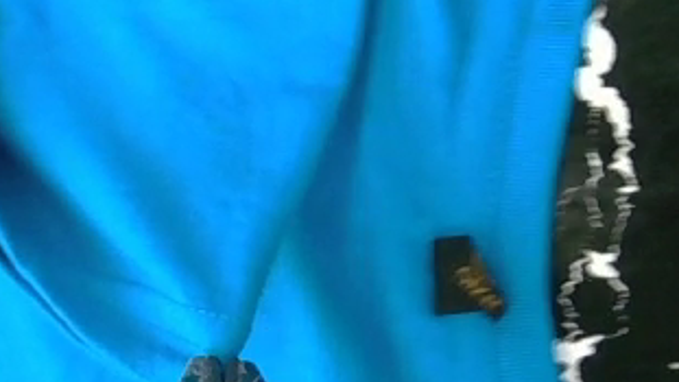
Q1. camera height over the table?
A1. 18.7 cm

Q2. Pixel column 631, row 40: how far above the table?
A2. 0.0 cm

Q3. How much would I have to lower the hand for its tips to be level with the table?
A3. 5.8 cm

